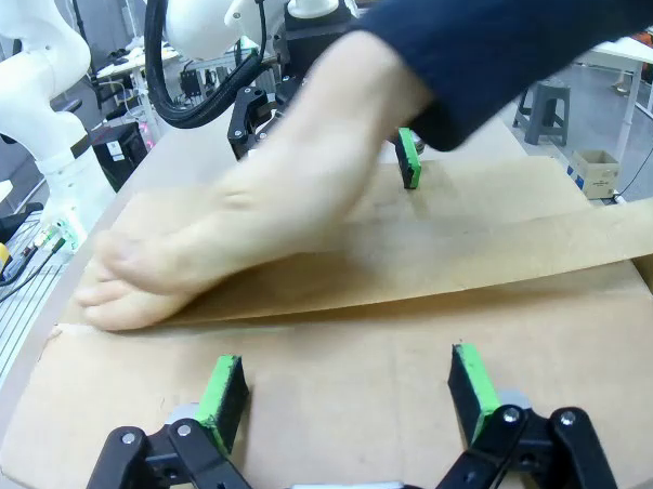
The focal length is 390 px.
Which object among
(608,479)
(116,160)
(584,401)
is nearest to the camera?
(608,479)

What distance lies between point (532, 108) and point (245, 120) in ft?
7.526

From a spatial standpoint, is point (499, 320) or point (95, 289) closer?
point (499, 320)

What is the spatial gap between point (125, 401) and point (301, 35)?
0.258 metres

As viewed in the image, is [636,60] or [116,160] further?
[116,160]

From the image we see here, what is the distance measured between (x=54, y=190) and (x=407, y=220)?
66.1 cm

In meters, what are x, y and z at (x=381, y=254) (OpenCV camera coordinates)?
(0.029, 0.005, 0.206)

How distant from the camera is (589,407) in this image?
11.4cm

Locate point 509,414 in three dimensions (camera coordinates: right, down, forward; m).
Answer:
(0.049, 0.046, 0.090)

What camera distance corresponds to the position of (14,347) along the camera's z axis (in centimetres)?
48.9

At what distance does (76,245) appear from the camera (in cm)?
63.1

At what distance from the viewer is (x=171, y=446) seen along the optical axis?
93 mm

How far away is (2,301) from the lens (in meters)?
0.569

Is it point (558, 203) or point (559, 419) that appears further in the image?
point (558, 203)

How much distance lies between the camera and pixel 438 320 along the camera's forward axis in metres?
0.159

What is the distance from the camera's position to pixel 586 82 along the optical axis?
9.791ft

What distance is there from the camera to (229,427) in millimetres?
113

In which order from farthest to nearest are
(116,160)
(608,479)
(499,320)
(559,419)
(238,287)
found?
1. (116,160)
2. (238,287)
3. (499,320)
4. (559,419)
5. (608,479)

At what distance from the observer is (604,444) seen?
0.102m

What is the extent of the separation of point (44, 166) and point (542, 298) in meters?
0.723

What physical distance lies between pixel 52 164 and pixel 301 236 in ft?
2.060

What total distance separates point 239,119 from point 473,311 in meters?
0.201

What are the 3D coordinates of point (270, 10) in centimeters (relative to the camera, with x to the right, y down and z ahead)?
(-4.5, -18.8, 27.3)
